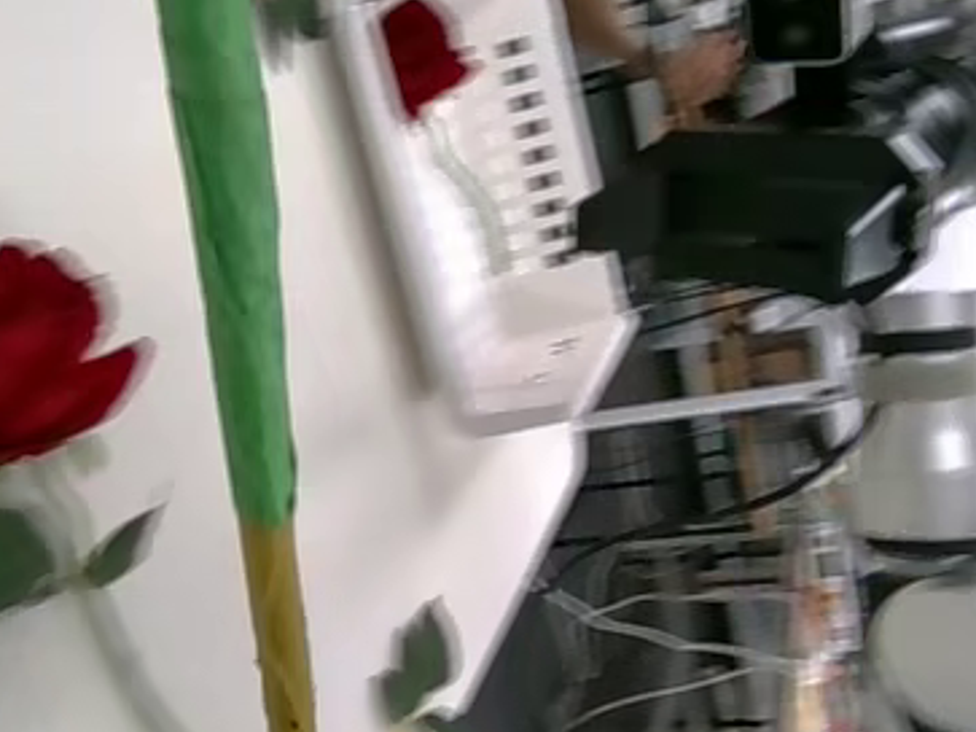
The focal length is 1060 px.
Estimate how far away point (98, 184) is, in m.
0.52
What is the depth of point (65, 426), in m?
0.38
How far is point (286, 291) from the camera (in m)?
0.68
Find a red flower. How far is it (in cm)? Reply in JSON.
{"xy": [420, 49], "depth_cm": 78.5}
